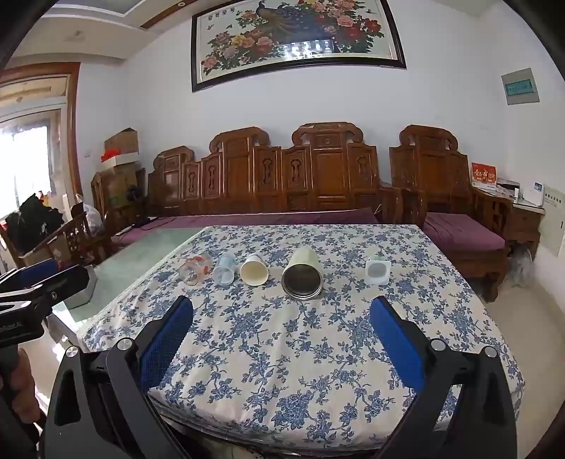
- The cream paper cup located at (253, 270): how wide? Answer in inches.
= 3
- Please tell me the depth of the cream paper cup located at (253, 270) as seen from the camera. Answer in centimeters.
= 54
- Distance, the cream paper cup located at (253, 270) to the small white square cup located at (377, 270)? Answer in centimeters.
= 31
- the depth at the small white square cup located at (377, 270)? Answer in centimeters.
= 49
